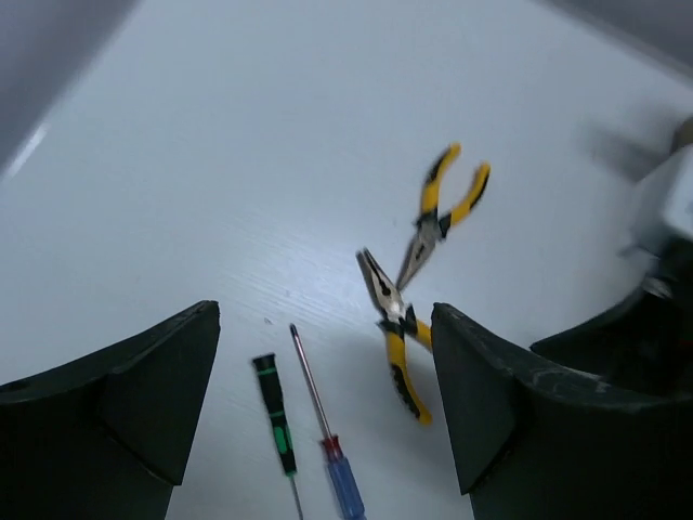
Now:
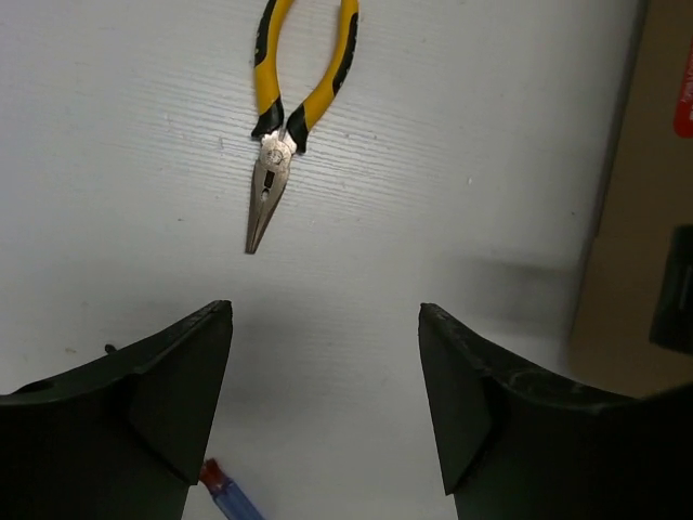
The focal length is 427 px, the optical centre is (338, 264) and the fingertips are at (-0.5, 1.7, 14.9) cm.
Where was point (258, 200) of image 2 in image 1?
[412, 260]
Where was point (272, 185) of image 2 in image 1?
[422, 254]
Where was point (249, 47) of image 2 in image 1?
[424, 175]
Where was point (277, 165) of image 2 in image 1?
[428, 242]
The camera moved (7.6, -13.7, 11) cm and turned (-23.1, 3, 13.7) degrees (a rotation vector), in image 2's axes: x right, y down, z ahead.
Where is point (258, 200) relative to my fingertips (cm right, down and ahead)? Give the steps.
Same point in image 1: (412, 260)
Lens distortion: small
Corrected for the turn = (412, 260) rotated by (23.1, -3, -13.7) degrees = (370, 62)
Parallax in y = 62 - 200 = -138 px
Pixels from centre = 62 - 264 = -202 px
Depth = (focal length * move down - pixels from centre * move ahead) / parallax = (427 * (-13.7) - (-202) * 11) / (-138) = (-5849.9 - (-2222)) / (-138) = -3627.9 / (-138) = 26.3 cm
Right of the camera = (x - centre x) * depth / focal length = (258 - 338) * 26.3 / 427 = -4.9 cm
Down from the camera = (y - centre y) * depth / focal length = (200 - 264) * 26.3 / 427 = -3.9 cm
Offset = (right, down, depth) - fingertips = (-4.9, -3.9, 26.3) - (-0.5, 1.7, 14.9) = (-4.4, -5.6, 11.4) cm
Between the fingers? no
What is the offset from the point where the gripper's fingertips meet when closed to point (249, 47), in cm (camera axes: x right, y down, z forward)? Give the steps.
Same point in image 1: (424, 175)
Lens distortion: small
Corrected for the turn = (424, 175) rotated by (23.1, -3, -13.7) degrees = (364, -50)
Parallax in x = 364 - 249 = 115 px
Pixels from centre = 364 - 338 = 26 px
Depth = (focal length * move right - pixels from centre * move ahead) / parallax = (427 * 7.6 - 26 * 11) / 115 = (3245.2 - 286) / 115 = 2959.2 / 115 = 25.7 cm
Right of the camera = (x - centre x) * depth / focal length = (249 - 338) * 25.7 / 427 = -5.4 cm
Down from the camera = (y - centre y) * depth / focal length = (47 - 264) * 25.7 / 427 = -13.1 cm
Offset = (right, down, depth) - fingertips = (-5.4, -13.1, 25.7) - (-0.5, 1.7, 14.9) = (-4.9, -14.8, 10.8) cm
Between the fingers? no
